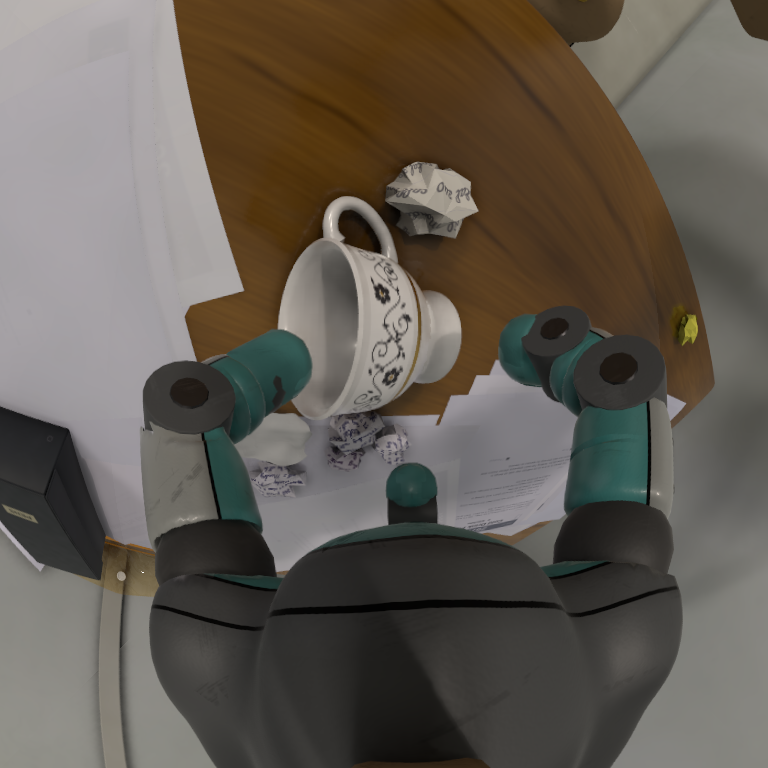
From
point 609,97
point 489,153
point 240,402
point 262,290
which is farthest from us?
point 609,97

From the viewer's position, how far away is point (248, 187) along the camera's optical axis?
0.127 m

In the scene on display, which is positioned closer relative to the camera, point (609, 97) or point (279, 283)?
point (279, 283)

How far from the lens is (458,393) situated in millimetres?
246

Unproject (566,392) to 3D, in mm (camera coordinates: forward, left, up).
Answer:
(81, -46, -2)

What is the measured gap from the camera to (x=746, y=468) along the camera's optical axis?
0.323m

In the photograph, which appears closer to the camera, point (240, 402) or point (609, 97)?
point (240, 402)

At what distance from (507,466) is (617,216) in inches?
10.04

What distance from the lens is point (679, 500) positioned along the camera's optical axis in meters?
0.406

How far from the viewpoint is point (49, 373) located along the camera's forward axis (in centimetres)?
15.6

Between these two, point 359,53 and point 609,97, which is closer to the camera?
point 359,53

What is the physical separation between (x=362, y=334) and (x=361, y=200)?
68mm

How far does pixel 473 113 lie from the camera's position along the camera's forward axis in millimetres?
120

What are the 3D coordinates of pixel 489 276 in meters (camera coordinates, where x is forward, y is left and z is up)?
(0.183, -0.058, 0.060)

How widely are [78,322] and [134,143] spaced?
4.10 inches

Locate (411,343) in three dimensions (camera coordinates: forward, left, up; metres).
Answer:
(0.126, -0.010, 0.015)

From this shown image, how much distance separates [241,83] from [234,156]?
0.032m

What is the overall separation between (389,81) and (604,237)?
0.154 m

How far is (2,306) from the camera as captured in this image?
4.57 inches

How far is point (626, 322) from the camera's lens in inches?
9.08

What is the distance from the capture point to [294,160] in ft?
0.407

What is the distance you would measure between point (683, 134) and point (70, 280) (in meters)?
1.129

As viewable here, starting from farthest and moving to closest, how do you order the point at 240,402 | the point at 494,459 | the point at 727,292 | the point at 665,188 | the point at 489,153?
the point at 665,188 → the point at 727,292 → the point at 494,459 → the point at 489,153 → the point at 240,402
